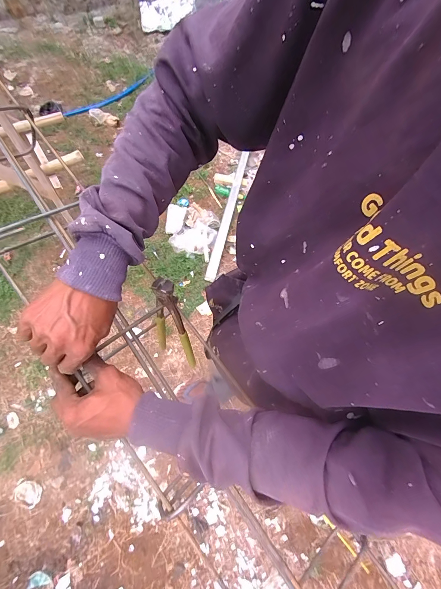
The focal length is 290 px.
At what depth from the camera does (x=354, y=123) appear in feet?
0.62

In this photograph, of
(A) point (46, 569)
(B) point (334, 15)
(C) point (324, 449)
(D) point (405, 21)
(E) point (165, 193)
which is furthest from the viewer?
(A) point (46, 569)

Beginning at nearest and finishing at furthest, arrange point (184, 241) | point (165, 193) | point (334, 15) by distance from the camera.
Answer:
point (334, 15)
point (165, 193)
point (184, 241)

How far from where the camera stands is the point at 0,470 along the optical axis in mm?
1057

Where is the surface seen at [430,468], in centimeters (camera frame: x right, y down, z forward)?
(15.1, 12.4, 20.6)

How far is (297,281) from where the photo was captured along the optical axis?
255 mm

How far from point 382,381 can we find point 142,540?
45.61 inches

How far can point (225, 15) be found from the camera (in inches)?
10.01

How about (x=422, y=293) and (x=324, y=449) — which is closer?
(x=422, y=293)

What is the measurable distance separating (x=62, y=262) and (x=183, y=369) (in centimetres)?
95.2

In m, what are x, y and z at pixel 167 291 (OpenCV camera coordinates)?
(-0.075, -0.004, 0.403)

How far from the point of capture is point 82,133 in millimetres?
2146

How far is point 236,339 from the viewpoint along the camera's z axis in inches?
16.68

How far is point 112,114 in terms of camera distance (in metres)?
2.21

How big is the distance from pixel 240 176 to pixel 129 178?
1.81m

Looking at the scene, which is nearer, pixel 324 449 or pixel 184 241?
pixel 324 449

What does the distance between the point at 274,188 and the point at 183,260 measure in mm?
1439

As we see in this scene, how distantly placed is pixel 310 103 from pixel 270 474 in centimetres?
31.1

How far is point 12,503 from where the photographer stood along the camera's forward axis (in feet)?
3.29

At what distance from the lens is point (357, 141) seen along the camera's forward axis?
189mm

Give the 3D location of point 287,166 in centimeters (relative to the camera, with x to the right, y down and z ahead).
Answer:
(6.0, -11.4, 25.5)

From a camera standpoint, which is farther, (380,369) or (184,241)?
(184,241)

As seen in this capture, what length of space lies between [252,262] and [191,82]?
0.639 ft
